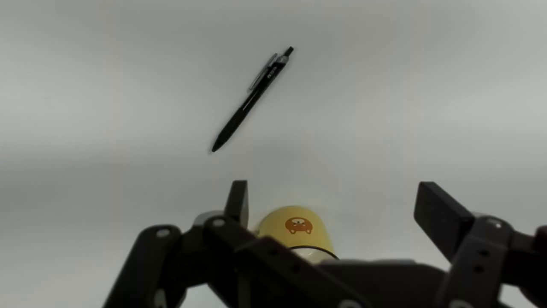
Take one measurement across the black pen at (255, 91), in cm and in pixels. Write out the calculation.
Actual size ≈ 13.5 cm
Opposite edges: (212, 149), (288, 48)
Apparent size = √((288 - 212)² + (149 - 48)²) = 126 px
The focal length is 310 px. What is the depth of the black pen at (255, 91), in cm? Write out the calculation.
Distance = focal length · actual size / apparent size = 310 · 13.5 / 126 = 33.2 cm
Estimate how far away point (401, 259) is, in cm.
43.6
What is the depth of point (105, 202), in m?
0.37
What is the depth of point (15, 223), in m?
0.38
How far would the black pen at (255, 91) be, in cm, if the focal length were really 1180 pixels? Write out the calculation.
Distance = focal length · actual size / apparent size = 1180 · 13.5 / 126 = 126.4 cm
